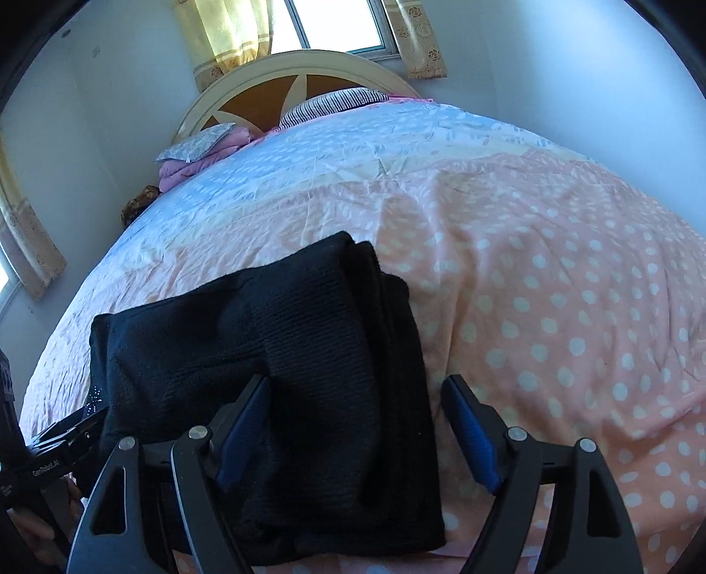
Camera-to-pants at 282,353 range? 9.9 cm
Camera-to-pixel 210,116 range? 127.8 cm
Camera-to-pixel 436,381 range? 11.0 cm
